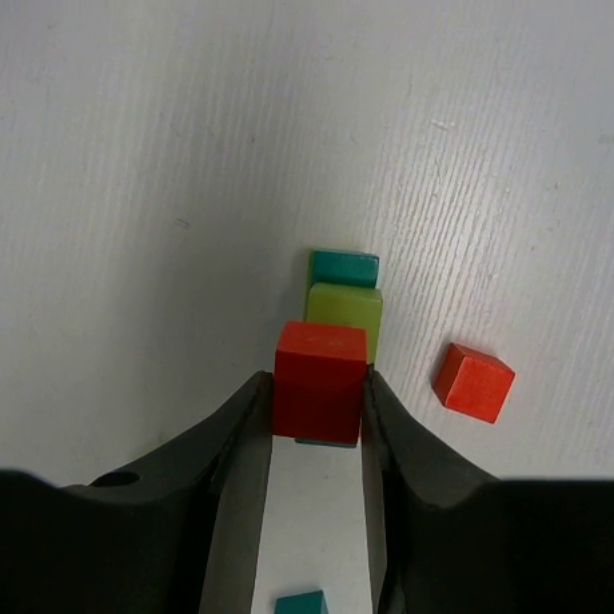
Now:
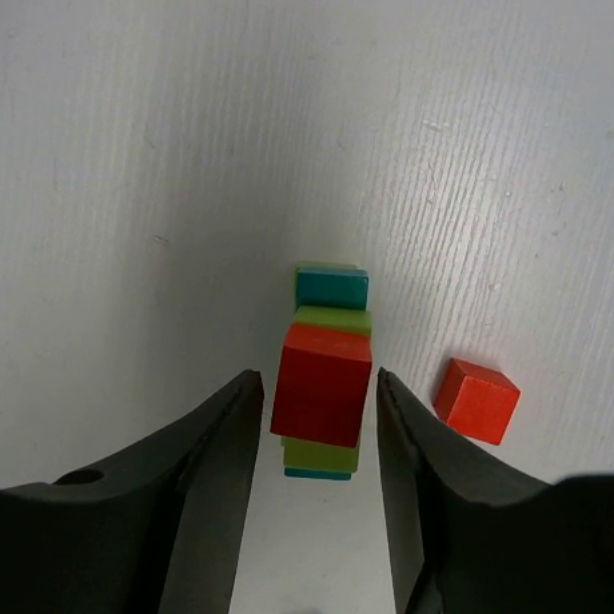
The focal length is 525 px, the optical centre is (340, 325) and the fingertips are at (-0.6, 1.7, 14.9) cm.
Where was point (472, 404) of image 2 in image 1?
[470, 384]
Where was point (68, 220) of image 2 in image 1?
[95, 201]
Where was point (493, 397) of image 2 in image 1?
[489, 377]
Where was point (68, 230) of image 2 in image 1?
[94, 210]
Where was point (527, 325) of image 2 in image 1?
[523, 313]
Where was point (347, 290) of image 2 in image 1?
[359, 270]
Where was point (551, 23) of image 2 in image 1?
[552, 35]
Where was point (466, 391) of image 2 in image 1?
[465, 372]
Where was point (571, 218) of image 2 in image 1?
[565, 215]
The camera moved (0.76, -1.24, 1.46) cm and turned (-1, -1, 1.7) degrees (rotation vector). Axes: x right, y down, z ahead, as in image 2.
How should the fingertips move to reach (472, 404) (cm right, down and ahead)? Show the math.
Match in image 1: (470, 384)
Lens distortion: small
Without the rotation = (470, 384) rotated by (1, 1, -1.7) degrees = (481, 371)
Parallax in y = 371 − 404 = -33 px
Pixels from centre = 371 − 325 = 46 px
Depth = (focal length × move down − pixels from centre × move ahead) ÷ parallax = (525 × (-1.24) − 46 × 1.46) ÷ (-33) = (-651 − 67.16) ÷ (-33) = -718.16 ÷ (-33) = 21.8 cm
Right of the camera = (x − centre x) × depth ÷ focal length = (472 − 340) × 21.8 ÷ 525 = 5.5 cm
Down from the camera = (y − centre y) × depth ÷ focal length = (404 − 325) × 21.8 ÷ 525 = 3.3 cm
Offset = (right, down, depth) − fingertips = (5.5, 3.3, 21.8) − (-0.6, 1.7, 14.9) = (6.1, 1.6, 6.9) cm
Is that point where the fingertips would close? no
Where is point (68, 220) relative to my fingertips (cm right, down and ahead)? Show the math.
Match in image 1: (95, 201)
Lens distortion: small
Without the rotation = (95, 201) rotated by (1, 1, -1.7) degrees = (101, 199)
Parallax in x = 101 − 68 = 33 px
Pixels from centre = 101 − 340 = -239 px
Depth = (focal length × move right − pixels from centre × move ahead) ÷ parallax = (525 × 0.76 − (-239) × 1.46) ÷ 33 = (399 − (-348.94)) ÷ 33 = 747.94 ÷ 33 = 22.7 cm
Right of the camera ≈ -11.9 cm
Down from the camera ≈ -4.6 cm
Offset = (right, down, depth) − fingertips = (-11.9, -4.6, 22.7) − (-0.6, 1.7, 14.9) = (-11.3, -6.3, 7.8) cm
Is that point where the fingertips would close? no
